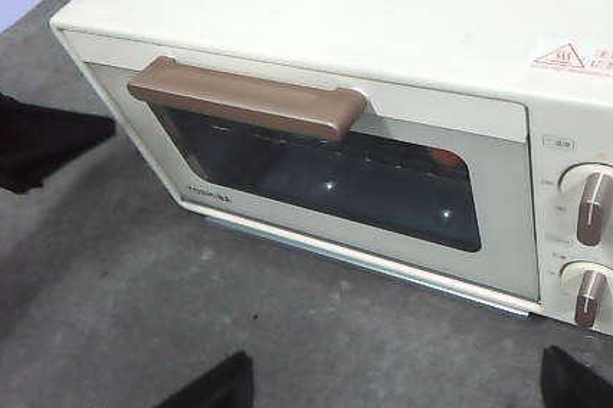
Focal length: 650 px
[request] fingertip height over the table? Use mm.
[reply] 270 millimeters
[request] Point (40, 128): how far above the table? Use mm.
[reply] 135 millimeters
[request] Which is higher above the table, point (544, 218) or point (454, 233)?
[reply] Point (544, 218)
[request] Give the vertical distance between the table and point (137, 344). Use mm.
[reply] 0 millimeters
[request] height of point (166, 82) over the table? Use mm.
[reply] 190 millimeters
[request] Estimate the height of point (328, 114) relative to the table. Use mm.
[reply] 190 millimeters
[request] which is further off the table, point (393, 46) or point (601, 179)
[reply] Point (393, 46)
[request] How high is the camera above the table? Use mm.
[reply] 382 millimeters
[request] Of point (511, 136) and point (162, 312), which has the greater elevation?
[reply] Point (511, 136)
